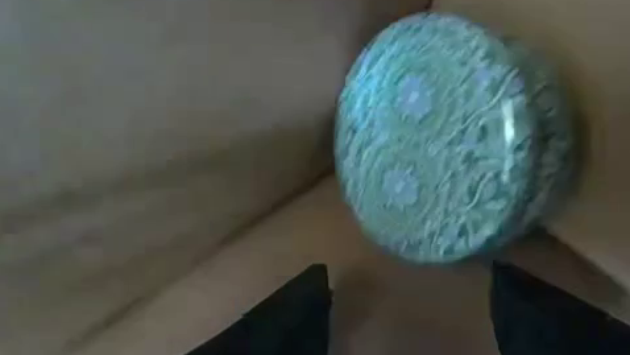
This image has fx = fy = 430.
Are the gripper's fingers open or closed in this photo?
The gripper is open, with a clear gap between its two dark fingers.

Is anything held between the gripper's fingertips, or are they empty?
Empty

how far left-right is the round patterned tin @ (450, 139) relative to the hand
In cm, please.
Approximately 0.8 cm right.

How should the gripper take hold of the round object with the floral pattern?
Grip it gently but firmly across its opposite sides so that its smooth, shiny surface doesn't slip.

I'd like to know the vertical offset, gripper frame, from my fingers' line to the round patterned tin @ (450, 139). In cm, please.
About 3.6 cm up.

